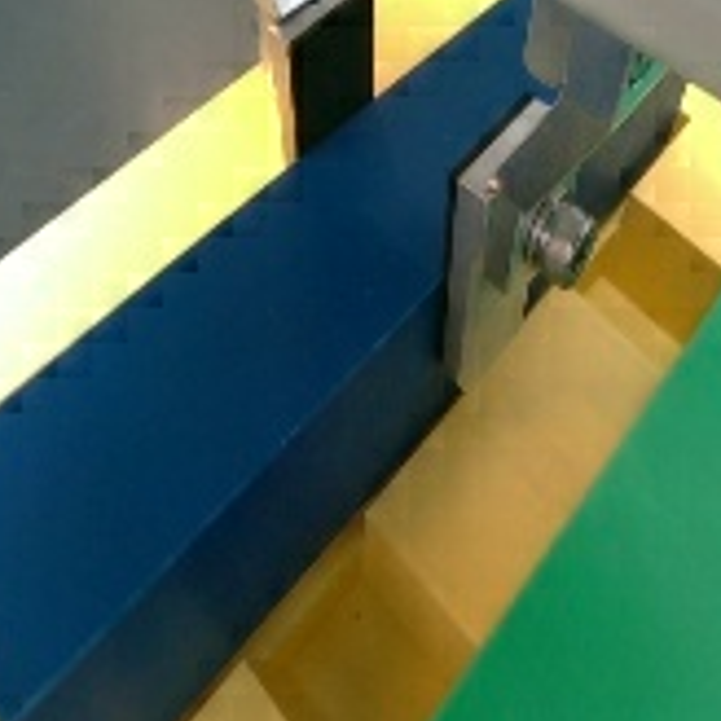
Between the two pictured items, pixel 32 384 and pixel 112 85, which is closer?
pixel 32 384

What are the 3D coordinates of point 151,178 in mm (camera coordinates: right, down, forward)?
(-54, -35, 181)

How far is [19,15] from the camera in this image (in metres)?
0.295

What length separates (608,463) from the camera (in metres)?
0.118

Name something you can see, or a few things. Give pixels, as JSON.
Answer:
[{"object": "board", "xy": [59, 336]}]

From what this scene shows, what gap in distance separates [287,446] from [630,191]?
12.7 cm

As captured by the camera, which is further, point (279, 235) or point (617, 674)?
point (279, 235)

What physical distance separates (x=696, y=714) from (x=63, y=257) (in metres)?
0.152

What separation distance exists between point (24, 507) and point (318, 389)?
0.150 feet

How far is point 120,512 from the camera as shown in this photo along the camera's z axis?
0.324 feet

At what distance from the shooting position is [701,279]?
181 millimetres

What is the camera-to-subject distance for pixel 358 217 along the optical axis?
5.06 inches

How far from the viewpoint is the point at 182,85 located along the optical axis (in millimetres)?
279

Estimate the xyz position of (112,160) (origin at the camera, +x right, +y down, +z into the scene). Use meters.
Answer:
(-0.093, -0.056, 0.260)

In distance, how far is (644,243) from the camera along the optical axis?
19.0cm

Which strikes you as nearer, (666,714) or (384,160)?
(666,714)

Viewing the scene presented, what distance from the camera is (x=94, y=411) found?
107mm
